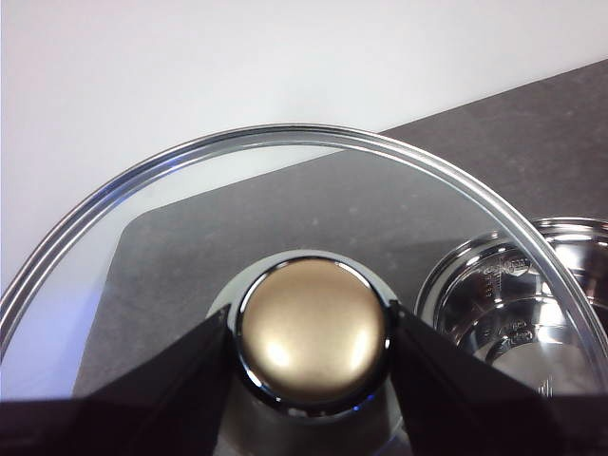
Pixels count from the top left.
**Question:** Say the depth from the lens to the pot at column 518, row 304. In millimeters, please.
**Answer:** 410 mm

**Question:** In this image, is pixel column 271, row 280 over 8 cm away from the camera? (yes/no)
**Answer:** Yes

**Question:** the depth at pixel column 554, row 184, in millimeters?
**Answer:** 630 mm

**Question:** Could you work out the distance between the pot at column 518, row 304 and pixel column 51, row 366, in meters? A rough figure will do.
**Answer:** 0.70 m

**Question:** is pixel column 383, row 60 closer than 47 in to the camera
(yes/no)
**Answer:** Yes

